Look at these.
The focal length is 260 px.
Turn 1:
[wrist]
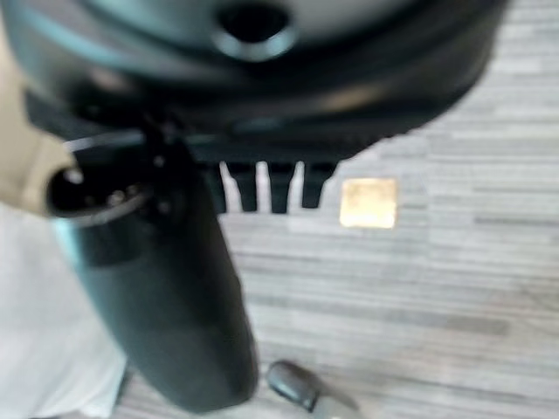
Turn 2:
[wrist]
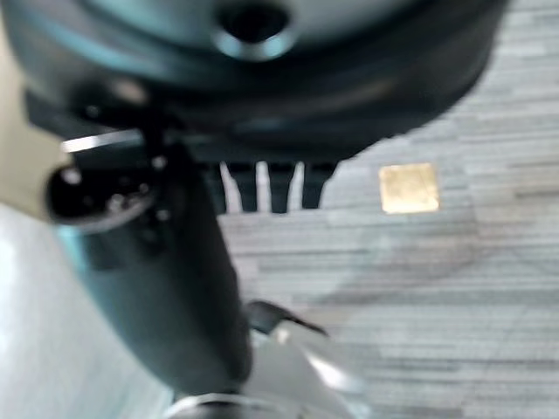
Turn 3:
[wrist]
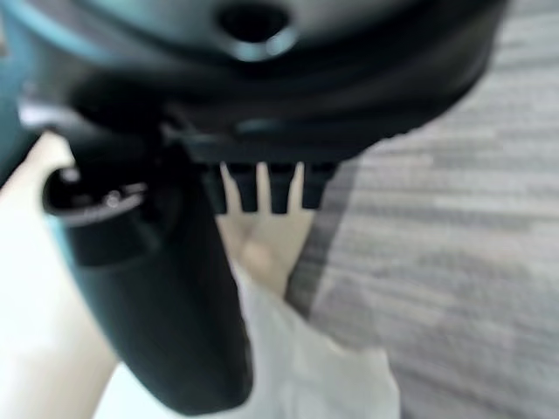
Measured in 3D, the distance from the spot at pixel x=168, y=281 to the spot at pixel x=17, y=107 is 34 cm.
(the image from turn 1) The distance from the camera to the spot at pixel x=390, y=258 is 58 cm.
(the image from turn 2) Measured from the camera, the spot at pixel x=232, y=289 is 7 cm away.
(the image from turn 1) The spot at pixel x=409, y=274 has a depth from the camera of 57 cm.
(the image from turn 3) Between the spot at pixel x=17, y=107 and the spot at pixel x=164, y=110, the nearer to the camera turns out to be the spot at pixel x=164, y=110.
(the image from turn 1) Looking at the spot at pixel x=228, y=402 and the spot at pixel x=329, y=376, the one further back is the spot at pixel x=329, y=376.
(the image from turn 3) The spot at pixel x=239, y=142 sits 6 cm from the camera.
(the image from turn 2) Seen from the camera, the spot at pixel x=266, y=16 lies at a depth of 4 cm.
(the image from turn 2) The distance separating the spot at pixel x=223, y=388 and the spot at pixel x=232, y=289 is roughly 3 cm.
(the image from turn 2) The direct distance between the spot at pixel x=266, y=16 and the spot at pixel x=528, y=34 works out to 84 cm.
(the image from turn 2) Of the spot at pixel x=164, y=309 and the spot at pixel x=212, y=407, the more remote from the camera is the spot at pixel x=212, y=407.
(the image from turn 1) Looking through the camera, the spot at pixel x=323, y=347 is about 58 cm away.
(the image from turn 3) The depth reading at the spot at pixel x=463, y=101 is 56 cm.
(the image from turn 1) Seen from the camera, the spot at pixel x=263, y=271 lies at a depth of 65 cm.
